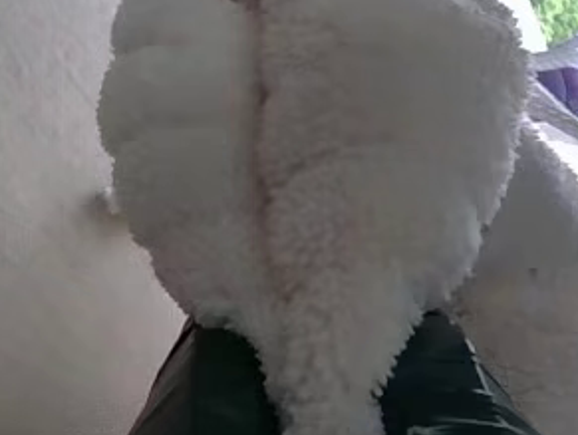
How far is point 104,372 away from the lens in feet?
0.422

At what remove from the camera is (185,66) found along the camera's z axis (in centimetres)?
8.3

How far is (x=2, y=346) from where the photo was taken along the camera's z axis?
0.113 metres

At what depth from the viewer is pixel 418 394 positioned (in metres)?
0.064

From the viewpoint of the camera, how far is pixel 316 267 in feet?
0.239

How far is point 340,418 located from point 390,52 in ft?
0.125

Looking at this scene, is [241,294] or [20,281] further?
[20,281]

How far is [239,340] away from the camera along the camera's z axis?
0.234 ft

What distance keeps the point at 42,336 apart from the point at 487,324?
0.066 meters

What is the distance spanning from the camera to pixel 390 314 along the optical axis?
70 mm

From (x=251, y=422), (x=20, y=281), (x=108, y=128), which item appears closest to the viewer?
(x=251, y=422)

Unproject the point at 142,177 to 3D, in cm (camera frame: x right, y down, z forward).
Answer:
(-1.5, -0.4, 8.0)

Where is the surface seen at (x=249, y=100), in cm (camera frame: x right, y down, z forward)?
(-0.4, -1.2, 8.4)

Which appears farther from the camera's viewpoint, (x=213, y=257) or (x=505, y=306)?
(x=505, y=306)

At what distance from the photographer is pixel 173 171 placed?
3.15 inches

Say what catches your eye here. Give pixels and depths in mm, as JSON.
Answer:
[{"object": "towel", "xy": [322, 98], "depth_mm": 81}]

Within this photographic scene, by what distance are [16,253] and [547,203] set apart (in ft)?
0.261

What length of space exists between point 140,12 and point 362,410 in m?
0.050
